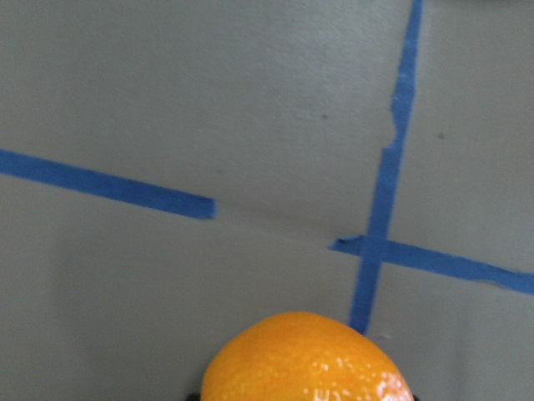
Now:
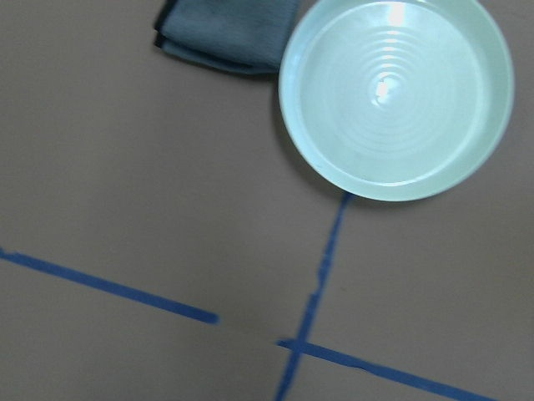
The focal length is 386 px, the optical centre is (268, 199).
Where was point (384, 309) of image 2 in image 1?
[514, 166]
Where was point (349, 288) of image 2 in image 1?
[450, 133]
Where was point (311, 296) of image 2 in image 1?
[385, 152]
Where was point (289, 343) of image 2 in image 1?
[355, 245]
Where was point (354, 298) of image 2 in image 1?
[461, 151]
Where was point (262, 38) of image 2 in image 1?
out of view
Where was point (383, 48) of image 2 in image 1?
out of view
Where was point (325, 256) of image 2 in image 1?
[403, 78]
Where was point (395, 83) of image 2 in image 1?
out of view
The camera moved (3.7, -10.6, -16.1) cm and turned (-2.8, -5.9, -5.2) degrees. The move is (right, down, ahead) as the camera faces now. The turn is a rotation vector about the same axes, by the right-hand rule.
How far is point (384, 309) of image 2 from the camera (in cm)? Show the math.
Same point in image 1: (514, 166)
Lens distortion: small
With the camera's turn undone = (514, 166) rotated by (2.8, 5.9, 5.2) degrees = (578, 170)
Parallax in x = 578 - 384 = 194 px
Pixels from centre = 578 - 268 = 310 px
Depth = (focal length · move right - pixels from centre · move ahead) / parallax = (386 · 3.7 - 310 · (-16.1)) / 194 = (1428.2 - (-4991)) / 194 = 6419.2 / 194 = 33.1 cm
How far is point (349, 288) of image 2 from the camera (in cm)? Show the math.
Same point in image 1: (450, 133)
Lens distortion: small
With the camera's turn undone = (450, 133) rotated by (2.8, 5.9, 5.2) degrees = (510, 129)
Parallax in x = 510 - 349 = 161 px
Pixels from centre = 510 - 268 = 242 px
Depth = (focal length · move right - pixels from centre · move ahead) / parallax = (386 · 3.7 - 242 · (-16.1)) / 161 = (1428.2 - (-3896.2)) / 161 = 5324.4 / 161 = 33.1 cm
